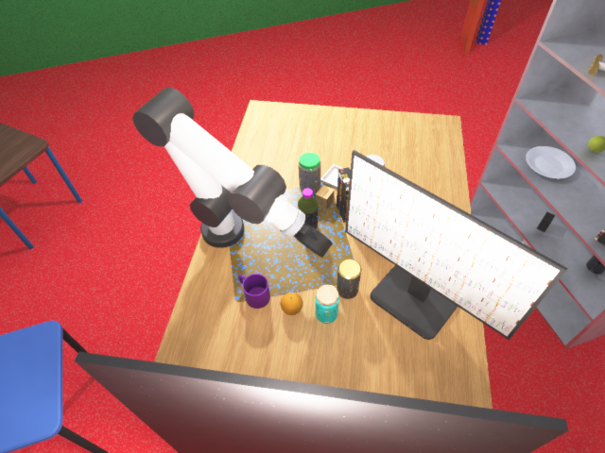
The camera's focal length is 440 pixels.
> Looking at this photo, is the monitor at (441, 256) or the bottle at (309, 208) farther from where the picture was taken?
The bottle.
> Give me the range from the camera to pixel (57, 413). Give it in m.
1.49 m.
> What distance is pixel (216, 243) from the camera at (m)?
1.43 m.
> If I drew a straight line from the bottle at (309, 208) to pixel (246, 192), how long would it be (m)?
0.33 m.
